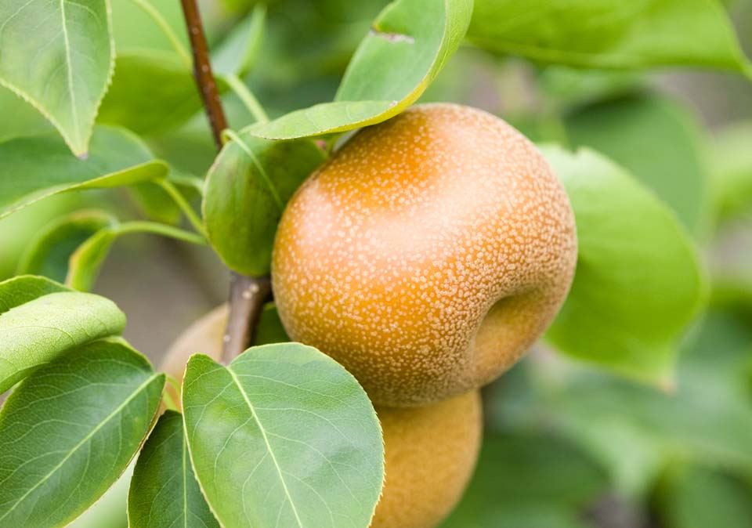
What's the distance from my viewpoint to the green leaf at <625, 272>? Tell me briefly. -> 355 millimetres from the camera.
